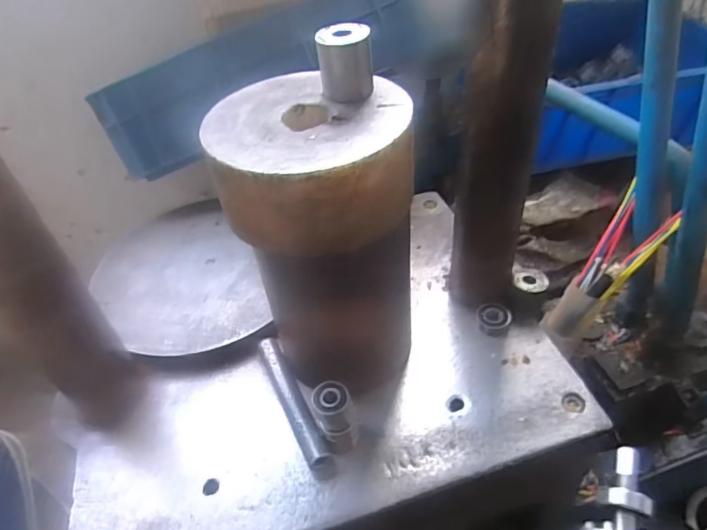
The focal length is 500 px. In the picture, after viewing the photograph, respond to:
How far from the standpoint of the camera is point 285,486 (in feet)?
1.34

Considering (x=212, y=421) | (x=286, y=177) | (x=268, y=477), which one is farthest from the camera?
(x=212, y=421)

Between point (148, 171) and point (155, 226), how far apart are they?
7.1cm

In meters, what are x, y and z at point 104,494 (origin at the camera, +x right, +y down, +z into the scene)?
(-0.207, 0.191, 0.414)

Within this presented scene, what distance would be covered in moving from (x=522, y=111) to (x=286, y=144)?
19.2cm

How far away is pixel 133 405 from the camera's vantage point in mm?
471

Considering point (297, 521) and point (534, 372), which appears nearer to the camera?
point (297, 521)

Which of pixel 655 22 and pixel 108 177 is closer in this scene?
pixel 655 22

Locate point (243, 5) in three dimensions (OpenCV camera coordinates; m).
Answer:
(-0.132, -0.313, 0.599)

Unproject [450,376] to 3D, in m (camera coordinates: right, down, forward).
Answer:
(0.093, 0.106, 0.475)

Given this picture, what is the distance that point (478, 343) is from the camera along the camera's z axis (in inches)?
19.55

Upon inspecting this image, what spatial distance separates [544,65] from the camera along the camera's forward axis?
0.36m

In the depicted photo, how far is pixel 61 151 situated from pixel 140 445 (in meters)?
0.65

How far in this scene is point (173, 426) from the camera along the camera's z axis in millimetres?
460

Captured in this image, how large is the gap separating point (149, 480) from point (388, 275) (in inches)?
10.53

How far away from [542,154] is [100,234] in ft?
2.72

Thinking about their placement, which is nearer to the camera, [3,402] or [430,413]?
[430,413]

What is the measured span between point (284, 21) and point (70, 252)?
2.240 ft

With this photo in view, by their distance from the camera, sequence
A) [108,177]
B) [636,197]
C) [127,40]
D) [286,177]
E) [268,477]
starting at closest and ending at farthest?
1. [286,177]
2. [268,477]
3. [636,197]
4. [127,40]
5. [108,177]

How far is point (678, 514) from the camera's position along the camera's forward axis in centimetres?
62.5

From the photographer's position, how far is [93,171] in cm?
91.1

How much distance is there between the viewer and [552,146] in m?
0.74

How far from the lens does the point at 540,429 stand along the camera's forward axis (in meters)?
0.43
